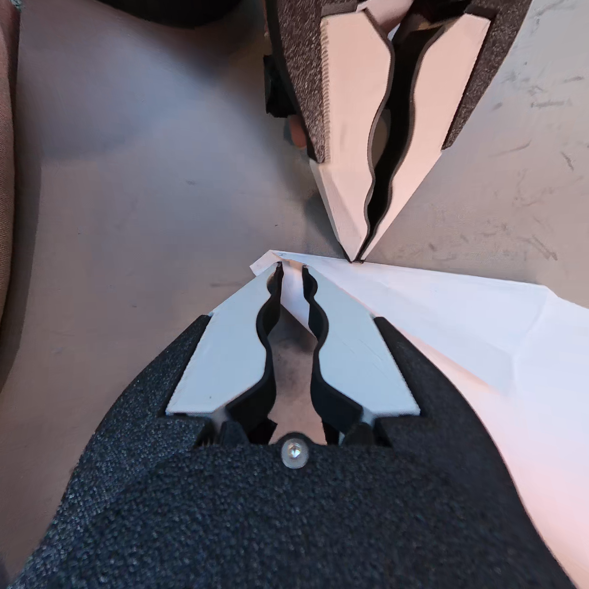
In this image, the depth of the spot at [312, 414] is roughly 0.155 m.
The image puts the spot at [505, 150] at a depth of 0.159 m.
In this image, the spot at [180, 58] is behind the spot at [532, 488] by roughly 0.023 m.
From the lens, the spot at [84, 417] is about 0.151 m away.
Behind the spot at [555, 450], at a greater camera distance, sits the spot at [546, 273], by 0.025 m.
